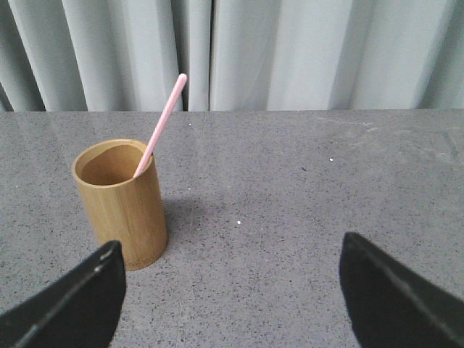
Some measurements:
Shift needed to aim at the pale pink chopstick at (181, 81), excluding any forward motion? In millimeters, please. Number only. Use signs: + is right and up. Answer: (-49, 28)
My fingers vs the bamboo cup: how far apart, left to right? In millimeters, please. Number only. Use signs: + is right. Answer: -108
